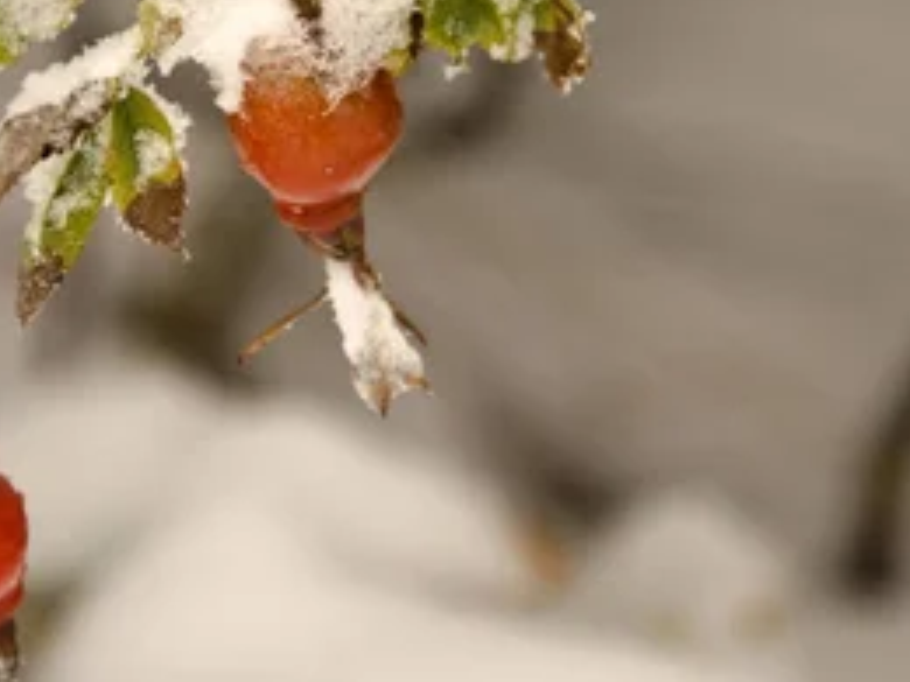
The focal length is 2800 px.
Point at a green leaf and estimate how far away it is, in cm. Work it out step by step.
Location: (64, 225)
Edge pixels: (19, 323), (103, 127)
Size in the image = √((103 - 19)² + (323 - 127)²) = 213 px
Real size ≈ 1.4 cm
Depth = focal length · real size / size in the image = 2800 · 1.4 / 213 = 18.4 cm
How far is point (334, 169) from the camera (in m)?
0.187
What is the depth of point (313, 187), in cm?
18.7
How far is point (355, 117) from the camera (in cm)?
18.7
